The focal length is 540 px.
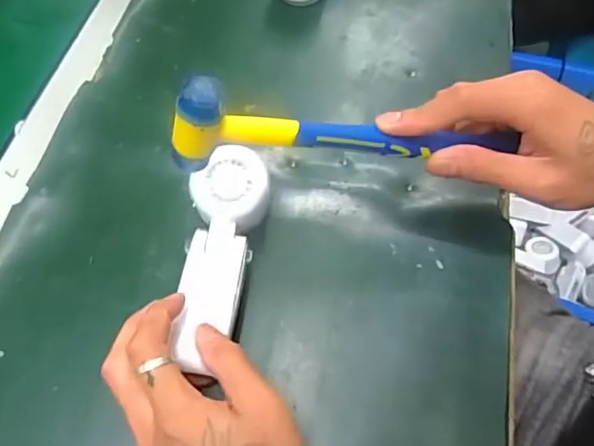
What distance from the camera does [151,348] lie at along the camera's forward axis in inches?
12.26

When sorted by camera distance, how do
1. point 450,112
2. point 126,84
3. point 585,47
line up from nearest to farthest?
point 450,112 → point 126,84 → point 585,47

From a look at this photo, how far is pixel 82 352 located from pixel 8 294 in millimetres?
76

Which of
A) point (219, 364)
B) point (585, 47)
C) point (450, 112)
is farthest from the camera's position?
point (585, 47)

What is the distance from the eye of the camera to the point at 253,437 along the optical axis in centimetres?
30.8

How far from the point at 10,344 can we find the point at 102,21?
1.117ft

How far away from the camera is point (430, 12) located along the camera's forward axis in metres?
0.565

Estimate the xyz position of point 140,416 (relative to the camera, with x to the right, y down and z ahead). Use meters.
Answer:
(-0.087, 0.106, 0.316)

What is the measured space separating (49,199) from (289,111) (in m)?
0.223

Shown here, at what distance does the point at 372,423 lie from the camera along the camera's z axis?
1.229 ft

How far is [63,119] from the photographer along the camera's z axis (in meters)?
0.491

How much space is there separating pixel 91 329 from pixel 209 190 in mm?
132

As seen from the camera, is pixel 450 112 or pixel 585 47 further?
pixel 585 47

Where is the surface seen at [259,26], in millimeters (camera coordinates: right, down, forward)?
(-41, -212, 566)

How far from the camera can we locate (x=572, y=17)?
2.729 feet

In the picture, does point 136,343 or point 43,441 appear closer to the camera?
point 136,343

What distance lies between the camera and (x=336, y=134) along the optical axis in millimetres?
314

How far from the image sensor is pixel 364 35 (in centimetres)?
54.1

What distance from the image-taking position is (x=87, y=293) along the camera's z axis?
1.376 feet

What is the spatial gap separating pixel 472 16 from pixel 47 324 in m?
0.491

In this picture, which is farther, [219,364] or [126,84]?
[126,84]

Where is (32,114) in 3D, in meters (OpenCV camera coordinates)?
(-0.251, -0.105, 0.507)

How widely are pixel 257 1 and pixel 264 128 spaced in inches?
13.52
